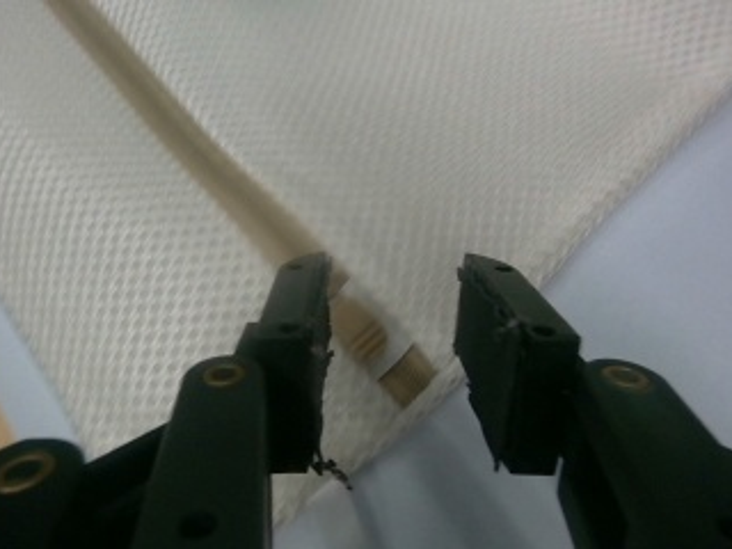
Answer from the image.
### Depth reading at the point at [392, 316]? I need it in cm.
14.4 cm

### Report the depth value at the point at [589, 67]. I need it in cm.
18.2 cm

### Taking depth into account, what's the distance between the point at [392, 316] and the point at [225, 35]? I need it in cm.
12.6 cm

